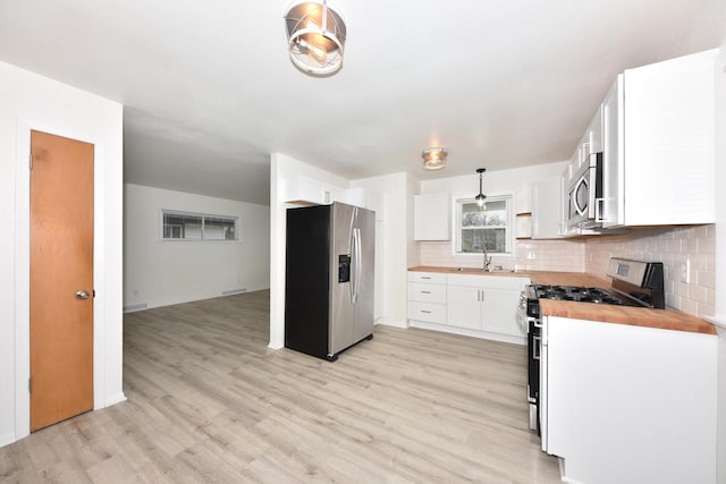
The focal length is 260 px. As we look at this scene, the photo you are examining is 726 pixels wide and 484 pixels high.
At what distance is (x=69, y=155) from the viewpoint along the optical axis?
1948mm

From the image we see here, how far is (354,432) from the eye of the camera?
1.86 m

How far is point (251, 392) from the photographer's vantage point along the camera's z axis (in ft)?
7.77

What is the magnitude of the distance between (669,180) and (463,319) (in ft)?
9.54

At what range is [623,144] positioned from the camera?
129 centimetres

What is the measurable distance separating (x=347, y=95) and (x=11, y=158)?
89.7 inches

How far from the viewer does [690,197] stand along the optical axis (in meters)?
1.21

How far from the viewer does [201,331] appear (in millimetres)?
4031

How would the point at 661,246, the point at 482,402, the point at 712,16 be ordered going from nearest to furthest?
1. the point at 712,16
2. the point at 661,246
3. the point at 482,402

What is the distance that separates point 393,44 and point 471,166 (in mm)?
2770

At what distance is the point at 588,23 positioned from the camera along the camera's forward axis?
1341 millimetres

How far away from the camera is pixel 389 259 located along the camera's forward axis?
435 cm

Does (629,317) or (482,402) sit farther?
(482,402)

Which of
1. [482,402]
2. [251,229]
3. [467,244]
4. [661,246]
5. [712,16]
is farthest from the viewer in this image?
[251,229]

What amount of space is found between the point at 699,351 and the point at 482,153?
8.79ft

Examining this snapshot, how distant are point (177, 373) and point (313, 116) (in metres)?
2.90

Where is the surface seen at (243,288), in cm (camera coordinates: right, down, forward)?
(-327, 127, 718)

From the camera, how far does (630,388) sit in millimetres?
1343

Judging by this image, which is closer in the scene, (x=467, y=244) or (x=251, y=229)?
(x=467, y=244)

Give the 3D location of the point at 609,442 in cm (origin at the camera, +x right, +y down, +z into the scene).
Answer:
(129, 105, 138)

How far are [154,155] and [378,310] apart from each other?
153 inches

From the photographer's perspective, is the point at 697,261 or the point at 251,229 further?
the point at 251,229

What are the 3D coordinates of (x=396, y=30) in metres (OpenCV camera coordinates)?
(0.18, -1.13, 1.40)
